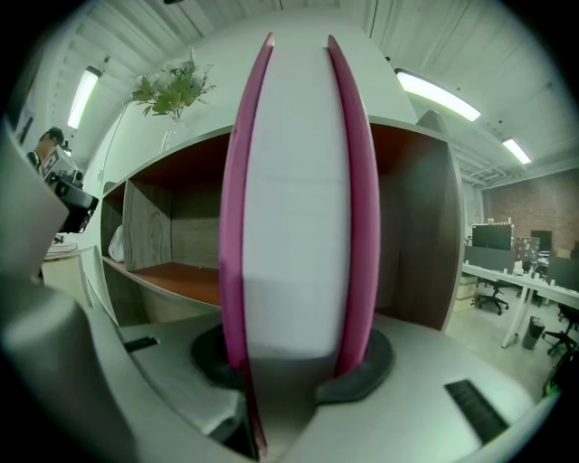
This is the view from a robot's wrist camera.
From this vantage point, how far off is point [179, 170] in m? about 0.202 m
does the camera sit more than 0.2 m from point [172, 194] yes
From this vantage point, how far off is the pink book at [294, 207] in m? about 0.048 m
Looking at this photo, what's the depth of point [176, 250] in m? about 0.305 m
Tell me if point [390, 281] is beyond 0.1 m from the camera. yes
